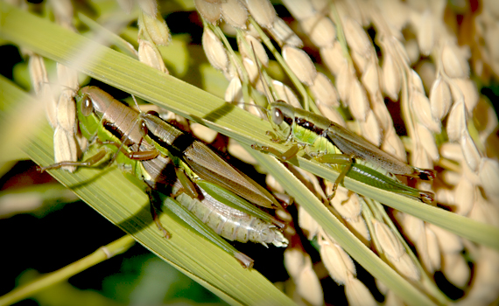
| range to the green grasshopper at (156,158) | 5.9 centimeters |
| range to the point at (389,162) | 5.6 centimeters |
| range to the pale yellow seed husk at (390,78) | 5.4 centimeters |
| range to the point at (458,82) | 5.5 centimeters |
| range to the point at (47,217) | 5.6 centimeters |
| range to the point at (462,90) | 5.5 centimeters |
